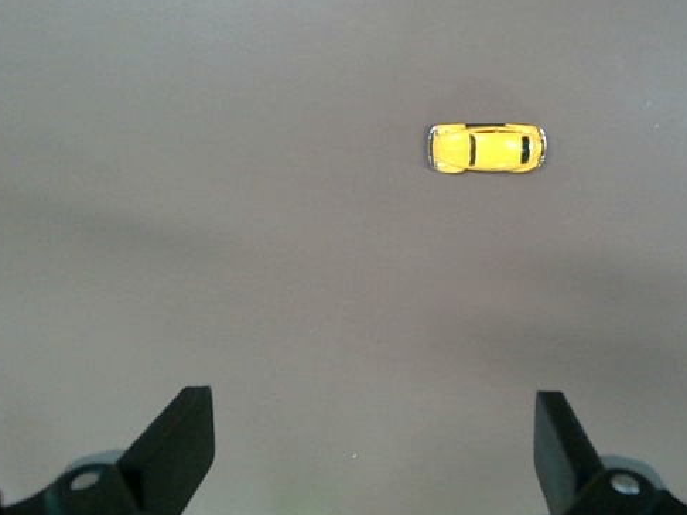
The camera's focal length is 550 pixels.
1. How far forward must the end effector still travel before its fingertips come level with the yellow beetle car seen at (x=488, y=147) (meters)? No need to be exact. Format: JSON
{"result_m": 0.36}
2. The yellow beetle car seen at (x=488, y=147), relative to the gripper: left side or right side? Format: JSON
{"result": "right"}
